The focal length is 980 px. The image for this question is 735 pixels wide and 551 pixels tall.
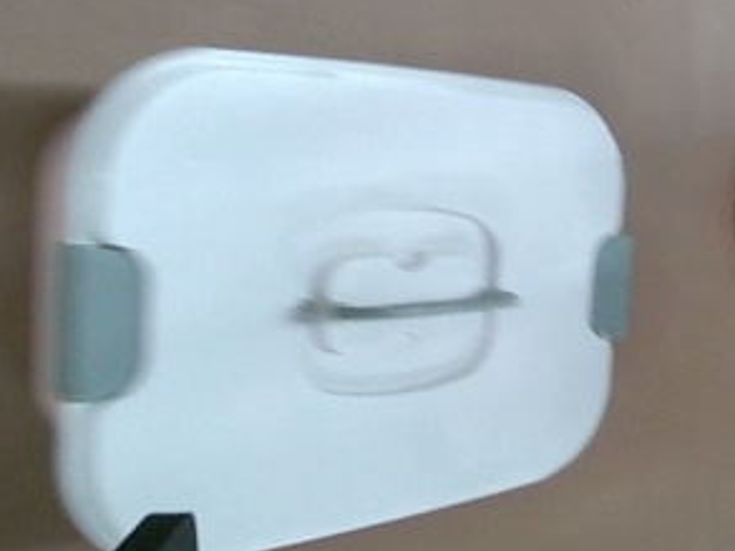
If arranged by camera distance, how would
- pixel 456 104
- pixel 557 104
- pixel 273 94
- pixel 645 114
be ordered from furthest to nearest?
pixel 645 114
pixel 557 104
pixel 456 104
pixel 273 94

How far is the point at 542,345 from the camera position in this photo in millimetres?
575

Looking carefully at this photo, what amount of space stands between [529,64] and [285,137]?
0.329 meters

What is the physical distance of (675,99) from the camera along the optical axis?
32.79 inches

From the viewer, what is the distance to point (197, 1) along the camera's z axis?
59.7 centimetres

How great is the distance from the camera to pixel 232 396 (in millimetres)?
475

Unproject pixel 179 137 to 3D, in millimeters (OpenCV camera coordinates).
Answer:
(-79, -61, 441)

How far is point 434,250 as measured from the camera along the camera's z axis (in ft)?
1.719

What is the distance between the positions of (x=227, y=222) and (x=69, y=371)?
90 millimetres

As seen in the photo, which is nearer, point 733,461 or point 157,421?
point 157,421

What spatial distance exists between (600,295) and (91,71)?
32.2 cm

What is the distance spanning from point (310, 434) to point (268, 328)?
0.199 ft

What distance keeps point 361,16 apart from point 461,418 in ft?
0.916

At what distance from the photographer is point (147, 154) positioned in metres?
0.436

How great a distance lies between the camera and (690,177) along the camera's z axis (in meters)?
0.859

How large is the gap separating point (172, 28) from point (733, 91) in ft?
1.764

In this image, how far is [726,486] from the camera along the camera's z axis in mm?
953

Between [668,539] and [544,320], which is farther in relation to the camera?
[668,539]

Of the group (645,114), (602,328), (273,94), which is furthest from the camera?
(645,114)

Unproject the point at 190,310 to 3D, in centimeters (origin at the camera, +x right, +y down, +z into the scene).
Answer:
(-7.6, 1.5, 45.7)

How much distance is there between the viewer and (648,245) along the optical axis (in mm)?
839

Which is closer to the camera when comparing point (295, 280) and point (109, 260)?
point (109, 260)

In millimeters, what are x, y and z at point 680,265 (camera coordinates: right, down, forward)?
(287, -9, 866)
